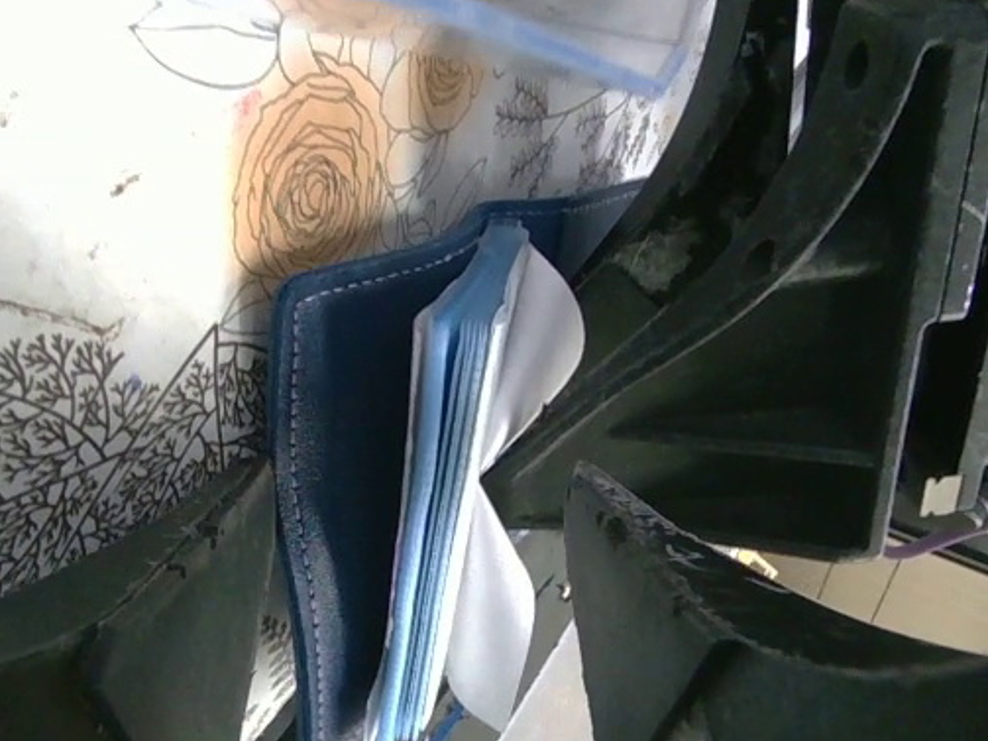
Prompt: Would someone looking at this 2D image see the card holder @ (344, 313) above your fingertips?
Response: Yes.

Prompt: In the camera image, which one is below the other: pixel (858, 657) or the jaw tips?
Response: Pixel (858, 657) appears below the jaw tips in the camera image.

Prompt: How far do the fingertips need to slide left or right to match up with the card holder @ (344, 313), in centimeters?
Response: 1.2 cm to the left, more or less.

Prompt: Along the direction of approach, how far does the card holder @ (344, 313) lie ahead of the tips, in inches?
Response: Close to 0.9 in.

